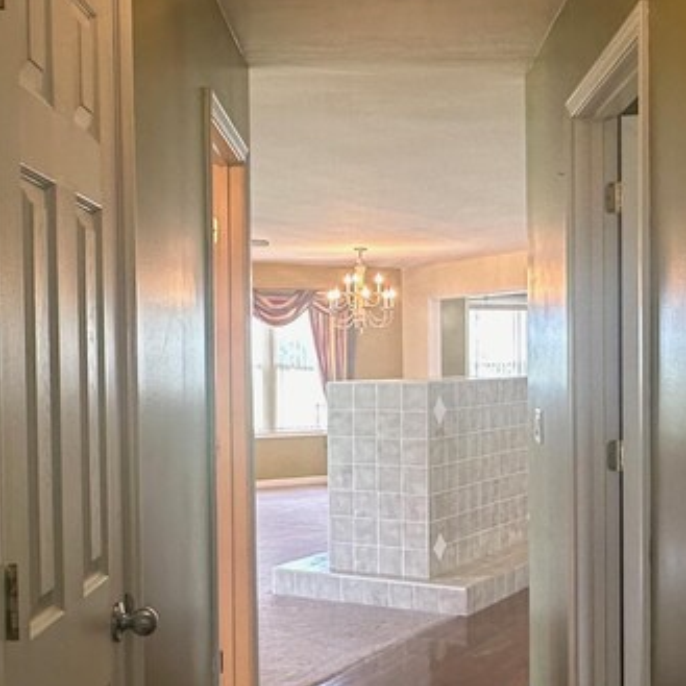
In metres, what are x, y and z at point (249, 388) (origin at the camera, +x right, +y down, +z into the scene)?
(-0.32, 0.16, 3.25)

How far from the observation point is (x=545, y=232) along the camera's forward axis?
121 inches

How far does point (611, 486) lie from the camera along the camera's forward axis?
2575 millimetres

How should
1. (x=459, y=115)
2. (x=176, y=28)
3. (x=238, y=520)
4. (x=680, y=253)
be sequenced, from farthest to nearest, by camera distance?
(x=459, y=115), (x=238, y=520), (x=176, y=28), (x=680, y=253)

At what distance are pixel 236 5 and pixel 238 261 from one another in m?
0.86

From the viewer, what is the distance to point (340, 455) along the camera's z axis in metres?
5.43

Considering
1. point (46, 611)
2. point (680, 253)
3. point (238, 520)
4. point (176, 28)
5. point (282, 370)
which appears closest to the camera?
point (46, 611)

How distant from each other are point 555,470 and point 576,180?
0.91 meters

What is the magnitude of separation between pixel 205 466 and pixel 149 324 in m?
0.71

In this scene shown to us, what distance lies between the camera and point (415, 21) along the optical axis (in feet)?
9.29

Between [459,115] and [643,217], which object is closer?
[643,217]

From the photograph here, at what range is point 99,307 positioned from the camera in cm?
146

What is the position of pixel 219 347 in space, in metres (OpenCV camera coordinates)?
(-0.42, 0.02, 3.22)

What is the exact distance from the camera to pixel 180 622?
2045 millimetres

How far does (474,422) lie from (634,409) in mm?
3002

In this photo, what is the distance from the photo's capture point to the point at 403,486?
518cm

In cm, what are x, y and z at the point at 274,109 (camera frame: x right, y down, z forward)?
(-29, -98, 399)

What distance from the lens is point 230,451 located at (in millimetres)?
3184

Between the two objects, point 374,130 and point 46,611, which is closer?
point 46,611

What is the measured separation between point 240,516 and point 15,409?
211cm

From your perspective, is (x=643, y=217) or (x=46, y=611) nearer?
(x=46, y=611)

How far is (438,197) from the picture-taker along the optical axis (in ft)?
19.9

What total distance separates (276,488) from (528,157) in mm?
7125
